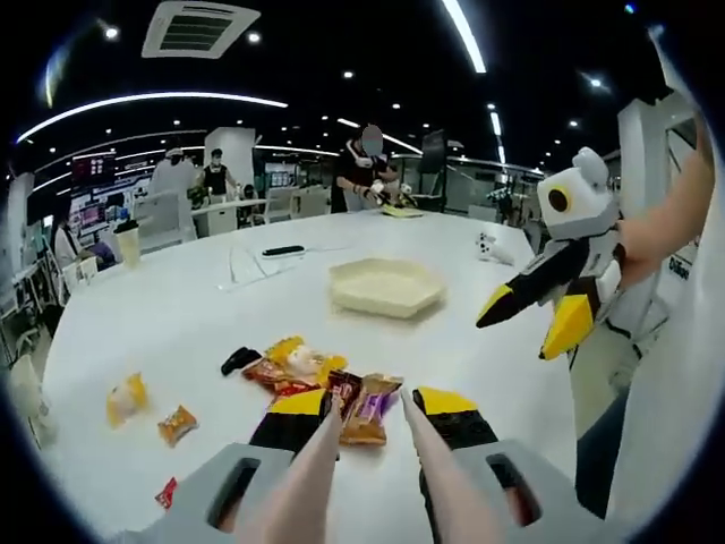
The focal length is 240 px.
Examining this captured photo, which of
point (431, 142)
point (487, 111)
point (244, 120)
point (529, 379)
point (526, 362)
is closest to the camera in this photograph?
point (529, 379)

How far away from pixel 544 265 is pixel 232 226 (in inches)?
116.90

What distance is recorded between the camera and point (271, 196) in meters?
2.72

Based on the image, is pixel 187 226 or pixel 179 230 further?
pixel 187 226

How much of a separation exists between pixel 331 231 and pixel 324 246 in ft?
0.80

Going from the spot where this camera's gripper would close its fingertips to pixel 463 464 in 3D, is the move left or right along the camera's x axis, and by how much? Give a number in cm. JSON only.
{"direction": "right", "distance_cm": 2.9}

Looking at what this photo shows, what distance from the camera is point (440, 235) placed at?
1005 millimetres

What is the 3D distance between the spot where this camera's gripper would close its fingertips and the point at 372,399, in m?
0.09

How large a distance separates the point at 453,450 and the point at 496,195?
580.1 centimetres

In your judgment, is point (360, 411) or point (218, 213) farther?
point (218, 213)

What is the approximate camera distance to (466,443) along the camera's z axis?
0.06 meters

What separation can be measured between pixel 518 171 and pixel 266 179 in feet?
18.55

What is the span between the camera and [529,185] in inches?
182.65

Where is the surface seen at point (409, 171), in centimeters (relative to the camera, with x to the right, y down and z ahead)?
(95.0, -246.6, 508.1)

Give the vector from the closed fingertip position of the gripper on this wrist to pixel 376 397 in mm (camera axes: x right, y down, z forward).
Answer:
(10, 53, 68)

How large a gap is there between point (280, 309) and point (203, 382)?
17.8 cm

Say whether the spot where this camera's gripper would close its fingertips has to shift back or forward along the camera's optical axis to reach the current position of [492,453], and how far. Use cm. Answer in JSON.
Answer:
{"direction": "back", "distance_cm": 7.5}

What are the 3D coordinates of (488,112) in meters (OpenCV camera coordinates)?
(2.271, -3.127, 3.286)

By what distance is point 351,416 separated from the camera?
0.18m

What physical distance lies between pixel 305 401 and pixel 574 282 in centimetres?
19.2

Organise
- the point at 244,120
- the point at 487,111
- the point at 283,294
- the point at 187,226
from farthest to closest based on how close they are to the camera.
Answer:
the point at 244,120 > the point at 487,111 > the point at 187,226 > the point at 283,294

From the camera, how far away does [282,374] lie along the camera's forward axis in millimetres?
216

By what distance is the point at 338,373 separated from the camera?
22.8 centimetres

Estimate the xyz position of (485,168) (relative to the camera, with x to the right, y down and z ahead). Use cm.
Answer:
(285.1, -268.9, 488.9)

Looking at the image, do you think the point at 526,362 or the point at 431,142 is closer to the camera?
the point at 526,362

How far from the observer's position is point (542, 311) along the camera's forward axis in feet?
1.26

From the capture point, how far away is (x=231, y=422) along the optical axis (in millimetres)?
162
